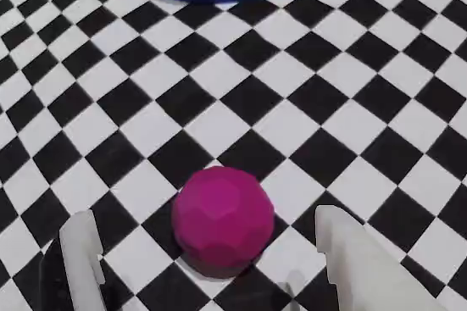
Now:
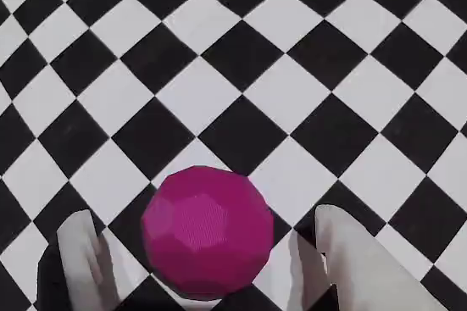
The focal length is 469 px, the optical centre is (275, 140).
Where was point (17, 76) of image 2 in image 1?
[66, 110]
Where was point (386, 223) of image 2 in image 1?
[366, 222]
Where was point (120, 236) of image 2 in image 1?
[151, 232]
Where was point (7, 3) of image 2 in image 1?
[55, 54]
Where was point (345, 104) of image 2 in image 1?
[331, 135]
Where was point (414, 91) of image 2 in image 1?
[387, 125]
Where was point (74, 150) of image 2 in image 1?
[115, 167]
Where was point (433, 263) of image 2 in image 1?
[406, 253]
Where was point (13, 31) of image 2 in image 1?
[62, 76]
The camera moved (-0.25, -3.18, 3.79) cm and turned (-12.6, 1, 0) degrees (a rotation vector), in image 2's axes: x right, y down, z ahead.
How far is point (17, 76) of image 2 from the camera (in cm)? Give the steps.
Same point in image 1: (66, 110)
Lens distortion: too large to triangulate
Depth ~ 14.9 cm
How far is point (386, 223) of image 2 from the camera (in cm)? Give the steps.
Same point in image 1: (366, 222)
Lens distortion: too large to triangulate
Depth ~ 13.4 cm
